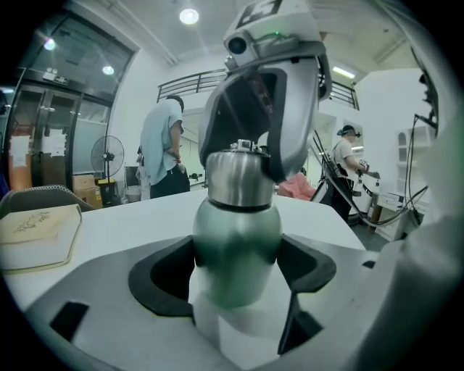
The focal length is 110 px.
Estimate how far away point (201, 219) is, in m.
0.083
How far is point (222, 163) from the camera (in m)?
0.070
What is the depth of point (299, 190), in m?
1.799
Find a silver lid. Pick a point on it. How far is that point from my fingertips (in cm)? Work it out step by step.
Where the fingertips would meet: at (241, 233), depth ≈ 11.0 cm
Silver lid: at (239, 182), depth ≈ 7.0 cm
Forward = object depth − fingertip depth = 7.0 − 11.0 = -4.0 cm
Right of the fingertips ≈ -0.5 cm
Down from the fingertips ≈ -5.4 cm
Distance = √(forward² + right² + down²) = √((-4.0)² + (-0.5)² + (-5.4)²) = 6.7 cm
